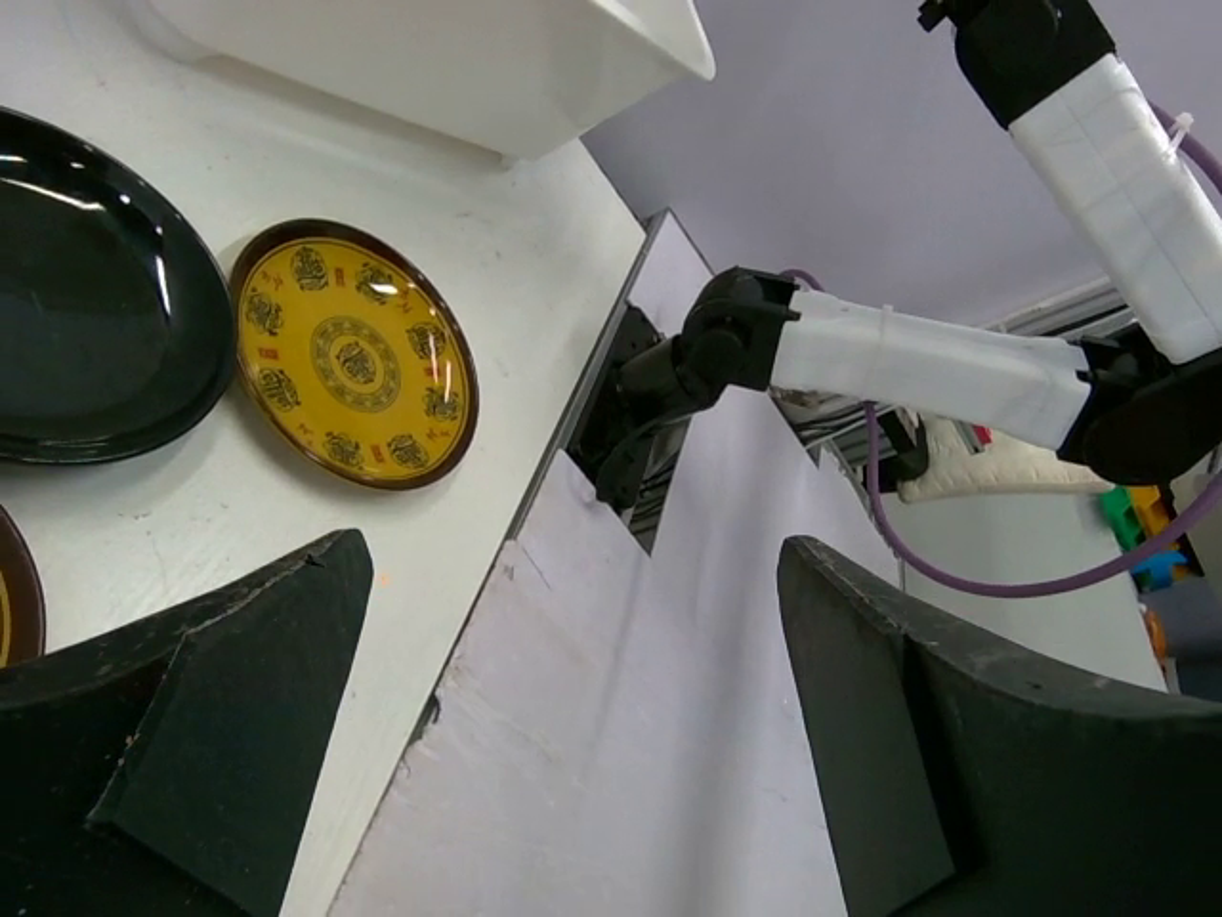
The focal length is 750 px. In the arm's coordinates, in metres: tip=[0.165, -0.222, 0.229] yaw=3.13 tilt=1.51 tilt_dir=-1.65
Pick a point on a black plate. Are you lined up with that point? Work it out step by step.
Black plate: pixel (117, 314)
Where the gripper would land if it went straight down: (128, 725)
Offset right in the picture ≈ -0.061 m
Offset up in the picture ≈ 0.150 m
Picture right, in the arm's axes = (cos(yaw), sin(yaw)) = (cos(3.13), sin(3.13)) = (-1.000, 0.012)
Picture up, in the arm's axes = (-sin(yaw), cos(yaw)) = (-0.012, -1.000)
Move = offset right × picture right + offset up × picture up = -0.061 × (-1.000, 0.012) + 0.150 × (-0.012, -1.000) = (0.059, -0.151) m
Goal = tip + move = (0.165, -0.222) + (0.059, -0.151) = (0.224, -0.373) m
Distance to move = √(0.059² + (-0.151)²) = 0.162 m
Lined up (within 0.02 m)? 0.162 ≥ 0.02, so no
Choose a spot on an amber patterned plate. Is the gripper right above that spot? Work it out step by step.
Amber patterned plate: pixel (354, 354)
Where the gripper would land if it went straight down: (128, 725)
Offset right in the picture ≈ 0.045 m
Offset up in the picture ≈ 0.204 m
Picture right, in the arm's axes = (cos(yaw), sin(yaw)) = (cos(3.13), sin(3.13)) = (-1.000, 0.012)
Picture up, in the arm's axes = (-sin(yaw), cos(yaw)) = (-0.012, -1.000)
Move = offset right × picture right + offset up × picture up = 0.045 × (-1.000, 0.012) + 0.204 × (-0.012, -1.000) = (-0.047, -0.203) m
Goal = tip + move = (0.165, -0.222) + (-0.047, -0.203) = (0.118, -0.425) m
Distance to move = √((-0.047)² + (-0.203)²) = 0.208 m
Lined up (within 0.02 m)? 0.208 ≥ 0.02, so no
